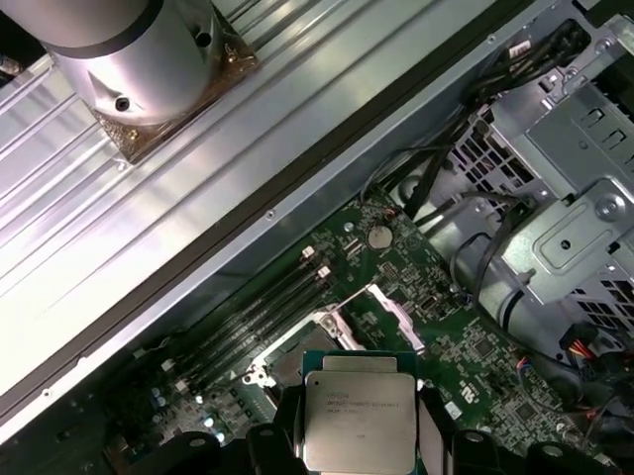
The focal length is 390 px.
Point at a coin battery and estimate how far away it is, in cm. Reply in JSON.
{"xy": [379, 237], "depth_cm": 32.6}
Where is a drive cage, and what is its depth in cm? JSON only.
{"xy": [566, 229], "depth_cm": 24.3}
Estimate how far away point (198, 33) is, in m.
0.346
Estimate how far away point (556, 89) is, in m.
0.244
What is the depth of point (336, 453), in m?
0.142
